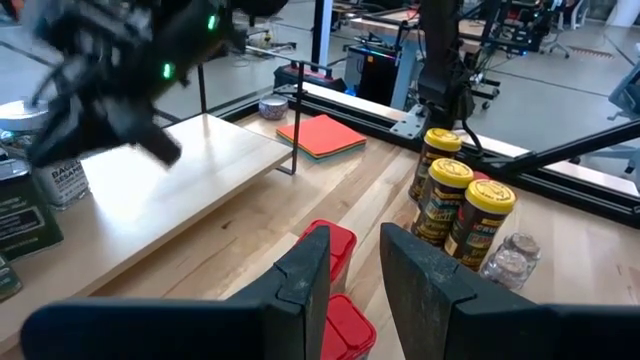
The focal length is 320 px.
The green-lidded jar seen at (x=30, y=230): still ahead of the fingertips after they advance 30 cm in the direction they face?

No.

what's the side-to-side gap from the fingers to the green-lidded jar seen at (x=30, y=230)
(in cm) A rough figure will do. Just the number. Positive means right.

-28

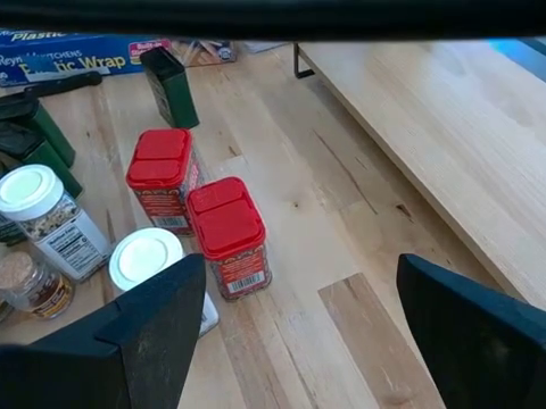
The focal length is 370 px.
The red-lidded jar seen at (x=228, y=222): still ahead of the fingertips after they advance 33 cm in the direction they face?

No.

what's the side-to-side gap from the fingers to the lid seen at (x=149, y=250)
(in cm) A rough figure will do. Just the number. Positive means right.

-8

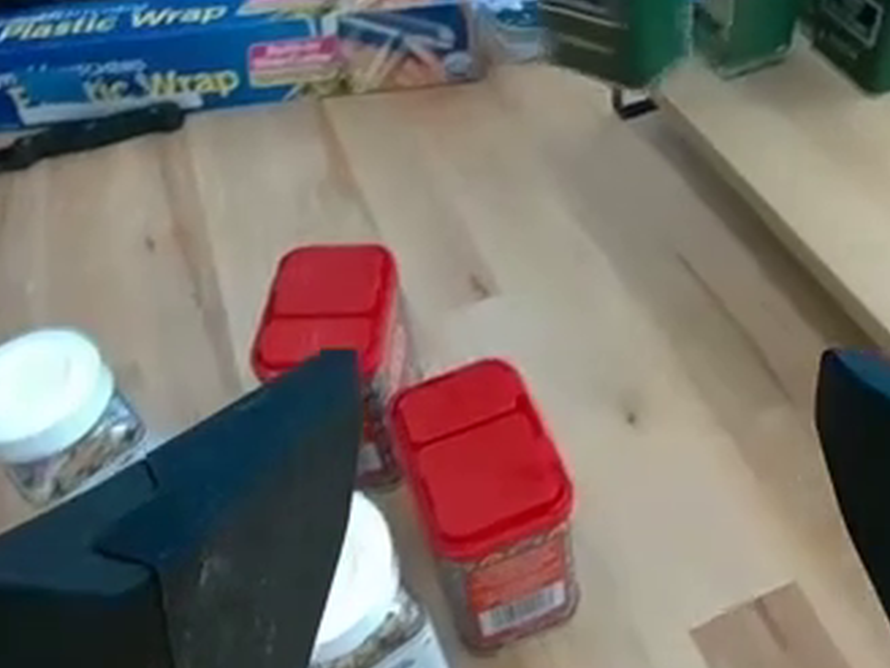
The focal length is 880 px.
The white-lidded jar seen at (x=50, y=422): still ahead of the fingertips after they advance 30 cm in the direction they face?

No.

what's the side-to-side gap from the fingers to the white-lidded jar seen at (x=50, y=422)
(in cm) A rough figure will do. Just the number. Positive means right.

-15

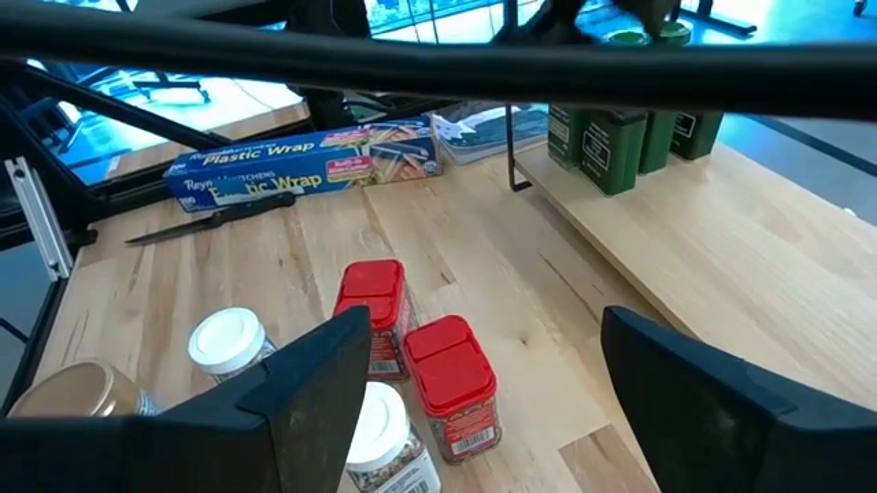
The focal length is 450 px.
The tan lid: still ahead of the fingertips after they advance 9.3 cm in the direction they face?

Yes.

what's the side-to-side gap from the fingers to the white-lidded jar seen at (x=229, y=343)
(in cm) A rough figure will do. Just the number. Positive means right.

-15

